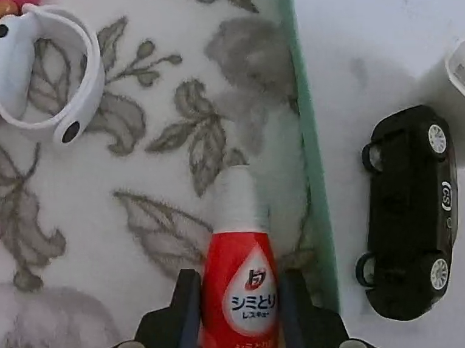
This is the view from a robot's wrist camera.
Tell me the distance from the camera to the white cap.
Approx. 12.7 cm
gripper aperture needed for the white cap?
Approx. 1.6 cm
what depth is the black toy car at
Approx. 11.5 cm
